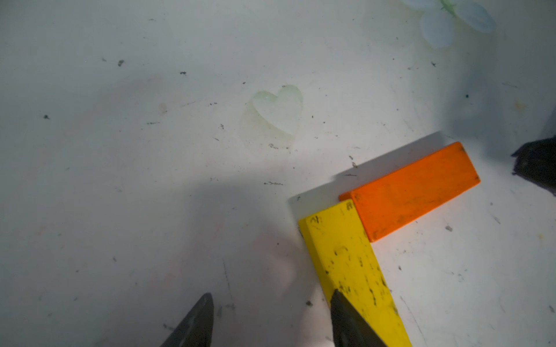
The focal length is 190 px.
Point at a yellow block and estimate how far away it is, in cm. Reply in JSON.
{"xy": [333, 230], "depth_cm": 9.6}
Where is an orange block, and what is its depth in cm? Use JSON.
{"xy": [392, 200], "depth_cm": 10.6}
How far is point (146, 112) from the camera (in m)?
0.108
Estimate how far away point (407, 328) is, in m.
0.107
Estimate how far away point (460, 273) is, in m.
0.119
